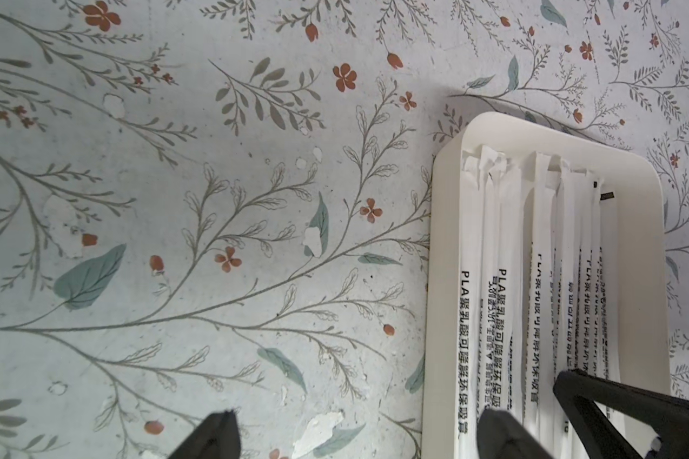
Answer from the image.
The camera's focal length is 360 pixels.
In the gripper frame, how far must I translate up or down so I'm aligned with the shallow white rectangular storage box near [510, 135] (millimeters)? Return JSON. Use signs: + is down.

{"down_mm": -31}

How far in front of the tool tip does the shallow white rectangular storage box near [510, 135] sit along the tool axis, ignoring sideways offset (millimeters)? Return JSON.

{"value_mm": 170}

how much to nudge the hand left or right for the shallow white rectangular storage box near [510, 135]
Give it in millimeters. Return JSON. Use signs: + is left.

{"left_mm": -88}

